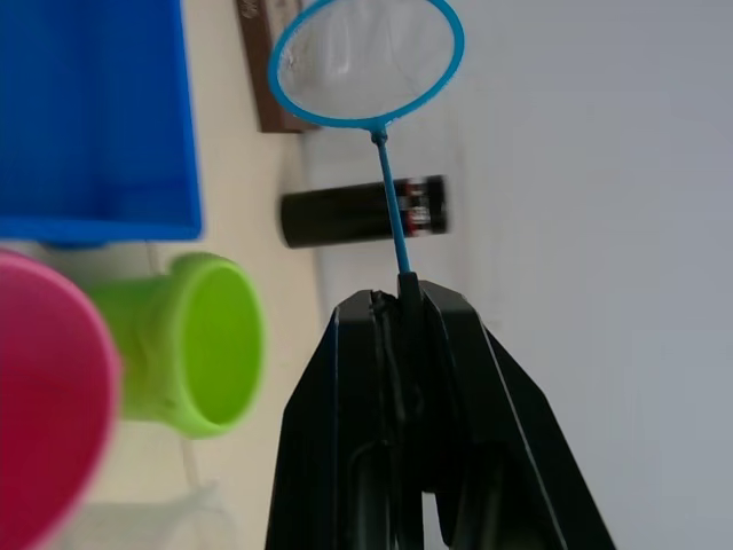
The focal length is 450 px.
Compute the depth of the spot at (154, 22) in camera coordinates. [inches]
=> 10.6 inches
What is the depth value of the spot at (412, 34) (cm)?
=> 16.7 centimetres
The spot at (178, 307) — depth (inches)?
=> 8.9 inches
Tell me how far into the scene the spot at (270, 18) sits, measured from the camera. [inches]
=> 18.5 inches
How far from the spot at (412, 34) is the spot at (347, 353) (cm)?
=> 14.3 centimetres
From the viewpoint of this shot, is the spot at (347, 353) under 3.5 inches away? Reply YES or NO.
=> YES
